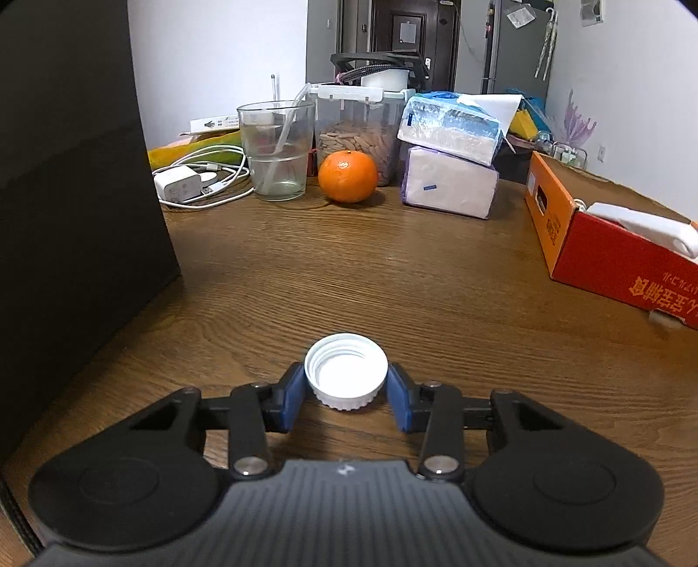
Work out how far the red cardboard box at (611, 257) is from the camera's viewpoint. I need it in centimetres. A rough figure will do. around 21 centimeters
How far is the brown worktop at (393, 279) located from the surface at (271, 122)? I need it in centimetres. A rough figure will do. around 20 centimeters
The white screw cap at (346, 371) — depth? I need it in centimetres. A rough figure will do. around 16 centimeters
